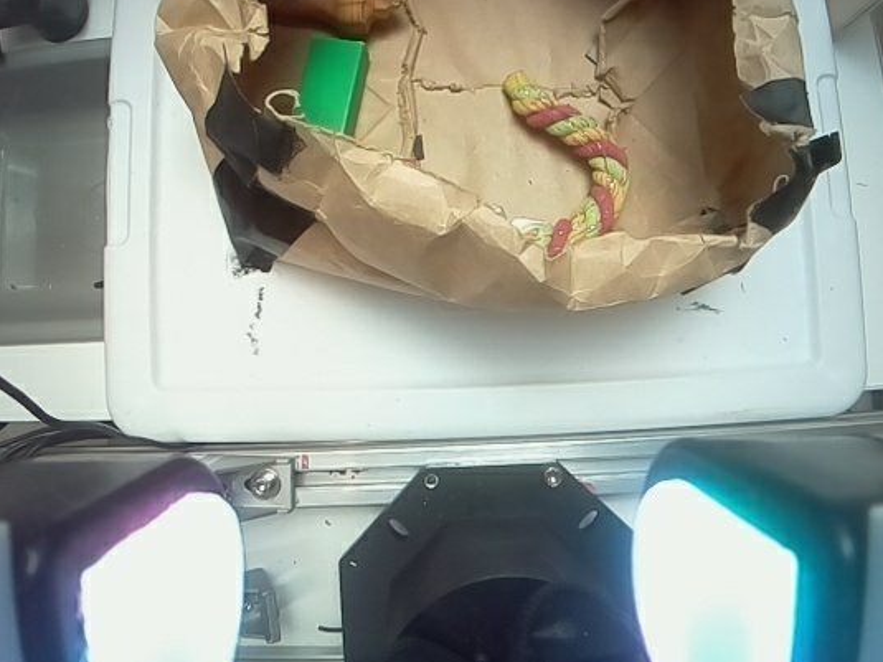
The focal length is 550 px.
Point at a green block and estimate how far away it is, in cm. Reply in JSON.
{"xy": [334, 80], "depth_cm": 28.6}
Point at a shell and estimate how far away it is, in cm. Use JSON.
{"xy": [352, 2], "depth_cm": 27.4}
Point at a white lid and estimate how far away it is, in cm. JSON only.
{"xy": [497, 359], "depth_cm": 28.6}
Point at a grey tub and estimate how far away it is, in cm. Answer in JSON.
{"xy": [18, 192], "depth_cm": 30.4}
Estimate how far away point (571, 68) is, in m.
0.299
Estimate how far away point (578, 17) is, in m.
0.301
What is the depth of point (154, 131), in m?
0.299
